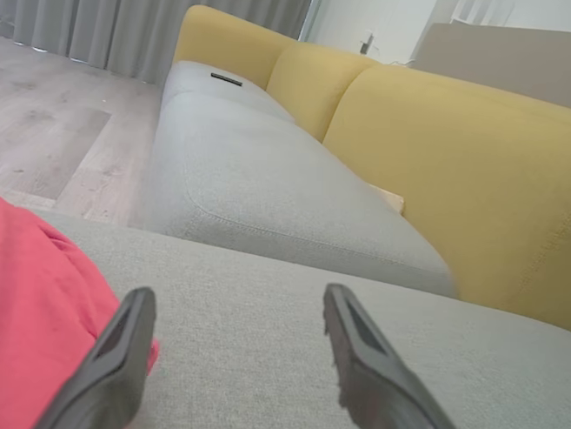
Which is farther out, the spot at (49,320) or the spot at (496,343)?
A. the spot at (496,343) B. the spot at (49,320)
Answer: A
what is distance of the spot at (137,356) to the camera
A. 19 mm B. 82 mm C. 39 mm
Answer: B
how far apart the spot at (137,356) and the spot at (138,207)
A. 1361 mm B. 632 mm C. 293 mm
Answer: A
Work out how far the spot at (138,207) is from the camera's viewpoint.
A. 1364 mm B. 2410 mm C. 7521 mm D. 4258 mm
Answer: A
